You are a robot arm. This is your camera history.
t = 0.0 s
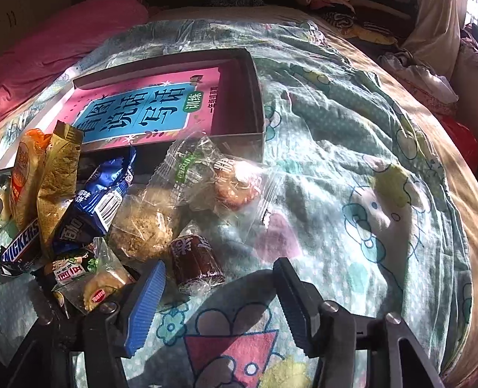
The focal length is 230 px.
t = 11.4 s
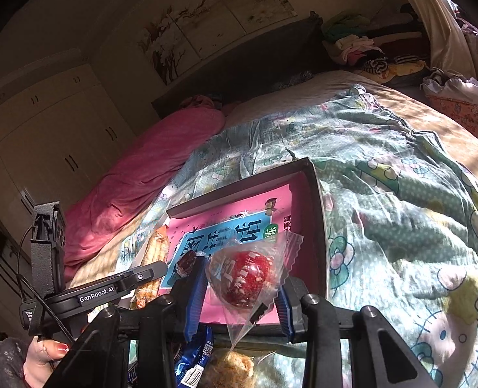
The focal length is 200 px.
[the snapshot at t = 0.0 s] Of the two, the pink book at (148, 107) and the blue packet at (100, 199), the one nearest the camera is the blue packet.
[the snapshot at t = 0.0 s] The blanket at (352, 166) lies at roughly 0.184 metres from the camera.
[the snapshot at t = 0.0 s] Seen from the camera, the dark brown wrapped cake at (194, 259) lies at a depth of 0.118 metres.
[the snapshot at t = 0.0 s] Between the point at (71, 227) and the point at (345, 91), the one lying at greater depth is the point at (345, 91).
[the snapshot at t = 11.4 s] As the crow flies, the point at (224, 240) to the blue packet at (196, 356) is 0.168 metres.
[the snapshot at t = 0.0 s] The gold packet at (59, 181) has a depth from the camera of 0.117 metres.
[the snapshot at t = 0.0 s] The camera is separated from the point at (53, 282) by 0.097 metres.
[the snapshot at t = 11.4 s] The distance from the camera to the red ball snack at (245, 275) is 0.094 metres.
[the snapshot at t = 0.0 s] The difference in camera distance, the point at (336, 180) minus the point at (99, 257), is 0.069 metres.
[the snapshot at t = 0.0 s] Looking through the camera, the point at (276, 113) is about 0.219 metres away.
